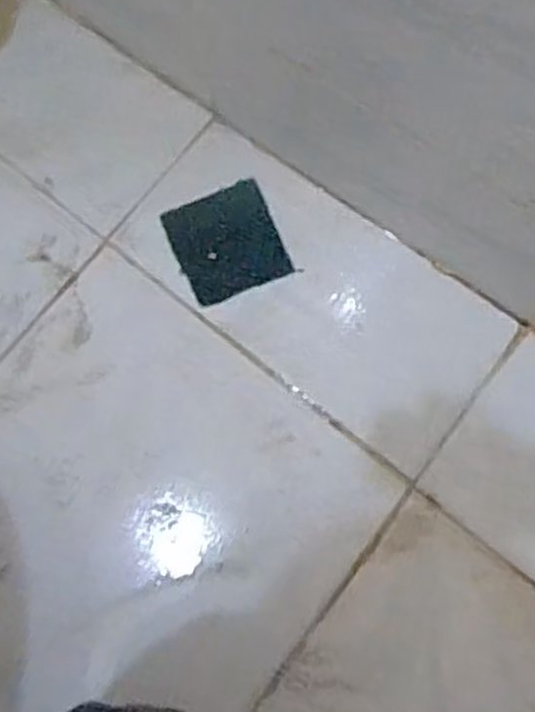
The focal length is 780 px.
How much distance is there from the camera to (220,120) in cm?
62.5

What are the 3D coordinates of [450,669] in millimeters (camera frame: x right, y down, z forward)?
(122, 207, 570)

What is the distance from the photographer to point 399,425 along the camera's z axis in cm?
58.6

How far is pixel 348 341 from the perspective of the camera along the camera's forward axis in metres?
0.593

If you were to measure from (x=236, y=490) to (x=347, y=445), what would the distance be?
0.087m

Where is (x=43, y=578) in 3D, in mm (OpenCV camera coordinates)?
(-158, 154, 571)

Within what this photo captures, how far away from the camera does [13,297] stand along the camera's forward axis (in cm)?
60.1

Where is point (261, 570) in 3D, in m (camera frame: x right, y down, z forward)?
(-0.005, 0.147, 0.576)

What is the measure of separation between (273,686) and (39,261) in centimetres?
34.8

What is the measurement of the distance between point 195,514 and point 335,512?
100 millimetres

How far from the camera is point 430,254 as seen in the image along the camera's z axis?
608 mm

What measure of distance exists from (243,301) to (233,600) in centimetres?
21.2

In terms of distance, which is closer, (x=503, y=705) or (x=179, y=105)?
(x=503, y=705)

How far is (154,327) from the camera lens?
598 millimetres

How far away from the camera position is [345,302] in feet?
1.963

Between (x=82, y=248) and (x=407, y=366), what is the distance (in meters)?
0.268

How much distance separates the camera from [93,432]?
58.9 cm

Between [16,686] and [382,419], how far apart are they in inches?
12.09

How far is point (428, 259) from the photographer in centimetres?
60.2
